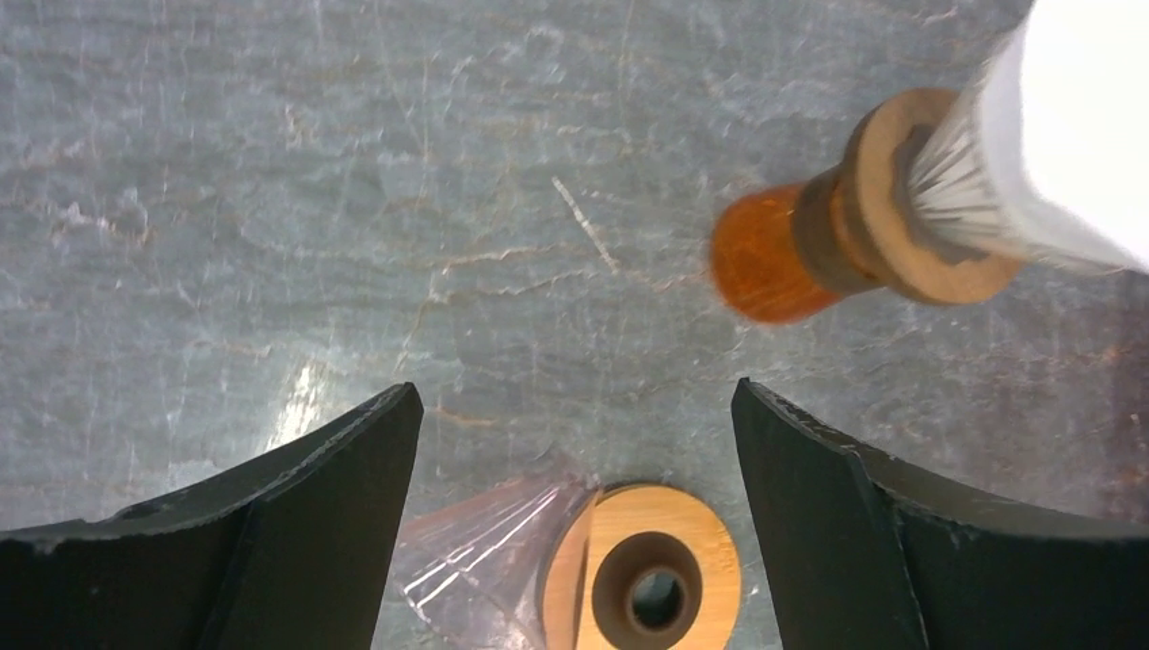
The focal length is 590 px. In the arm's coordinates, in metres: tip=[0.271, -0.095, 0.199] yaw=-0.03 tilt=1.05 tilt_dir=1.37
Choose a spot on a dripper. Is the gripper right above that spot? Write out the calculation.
Dripper: at (903, 203)
Going straight down, the gripper lands at: (480, 407)
Gap right in the picture ≈ 0.158 m
Gap up in the picture ≈ 0.086 m
Picture right, in the arm's axes = (cos(yaw), sin(yaw)) = (cos(-0.03), sin(-0.03)) = (1.000, -0.030)
Picture up, in the arm's axes = (-sin(yaw), cos(yaw)) = (0.030, 1.000)
Move = gap right · picture right + gap up · picture up = 0.158 · (1.000, -0.030) + 0.086 · (0.030, 1.000) = (0.161, 0.081) m
Goal = tip + move = (0.271, -0.095) + (0.161, 0.081) = (0.432, -0.014) m
Distance to move = √(0.161² + 0.081²) = 0.180 m
Lined up (within 0.02 m)? 0.180 ≥ 0.02, so no
